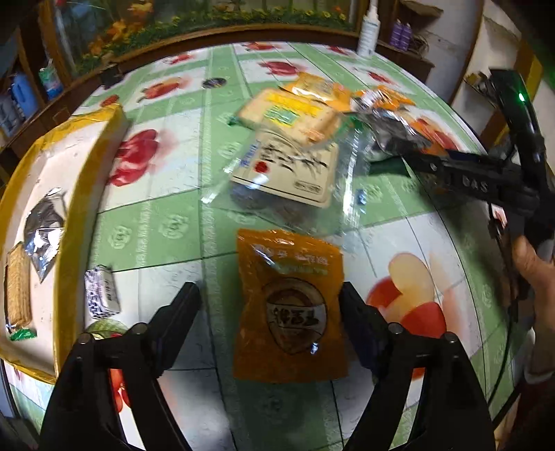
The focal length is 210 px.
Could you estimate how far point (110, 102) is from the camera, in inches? 10.3in
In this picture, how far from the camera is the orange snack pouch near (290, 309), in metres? 0.097m
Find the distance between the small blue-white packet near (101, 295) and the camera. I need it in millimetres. 100mm
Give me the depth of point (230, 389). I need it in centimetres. 9.1cm
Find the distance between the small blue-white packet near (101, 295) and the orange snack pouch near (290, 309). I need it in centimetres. 11.6cm
